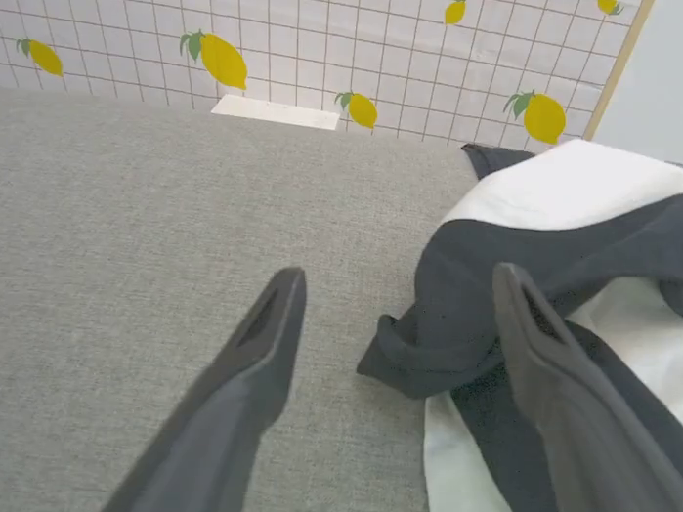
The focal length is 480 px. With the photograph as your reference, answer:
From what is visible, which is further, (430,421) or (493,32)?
(493,32)

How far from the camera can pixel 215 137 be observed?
1.206 feet

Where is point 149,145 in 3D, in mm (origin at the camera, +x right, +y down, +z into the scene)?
(-133, -78, 348)

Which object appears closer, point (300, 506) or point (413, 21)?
point (300, 506)

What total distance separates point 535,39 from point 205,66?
55.7 cm

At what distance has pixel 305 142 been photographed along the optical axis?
1.238 ft

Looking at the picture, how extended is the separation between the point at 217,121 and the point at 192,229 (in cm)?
14.1

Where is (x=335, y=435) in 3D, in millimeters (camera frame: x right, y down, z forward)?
(-2, 72, 194)

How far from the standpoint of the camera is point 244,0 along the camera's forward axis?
0.774 metres

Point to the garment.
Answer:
(588,235)

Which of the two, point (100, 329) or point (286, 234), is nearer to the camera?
point (100, 329)

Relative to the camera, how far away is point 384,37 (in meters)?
0.777

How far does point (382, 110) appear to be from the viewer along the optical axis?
859 millimetres

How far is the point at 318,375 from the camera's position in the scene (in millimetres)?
213

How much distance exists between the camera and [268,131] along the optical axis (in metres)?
0.384

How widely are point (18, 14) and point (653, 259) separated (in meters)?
1.036

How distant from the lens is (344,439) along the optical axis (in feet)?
0.634

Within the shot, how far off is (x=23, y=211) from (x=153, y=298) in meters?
0.108
